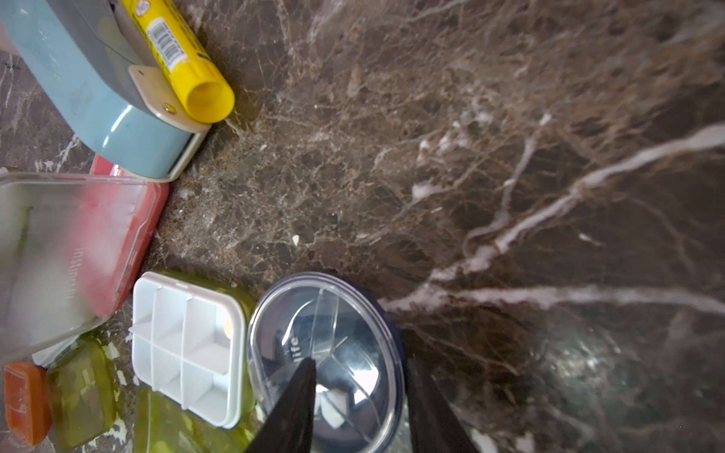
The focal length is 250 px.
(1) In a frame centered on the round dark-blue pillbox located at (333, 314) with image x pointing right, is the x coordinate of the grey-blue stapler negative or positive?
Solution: Negative.
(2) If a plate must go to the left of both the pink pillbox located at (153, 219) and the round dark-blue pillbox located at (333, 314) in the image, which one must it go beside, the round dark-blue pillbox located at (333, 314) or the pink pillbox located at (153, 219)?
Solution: The pink pillbox.
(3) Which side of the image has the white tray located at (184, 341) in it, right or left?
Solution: Left.
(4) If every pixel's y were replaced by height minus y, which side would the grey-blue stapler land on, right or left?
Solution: Left.
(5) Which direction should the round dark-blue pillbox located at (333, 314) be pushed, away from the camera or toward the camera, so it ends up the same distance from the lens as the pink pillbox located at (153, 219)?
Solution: Away from the camera.
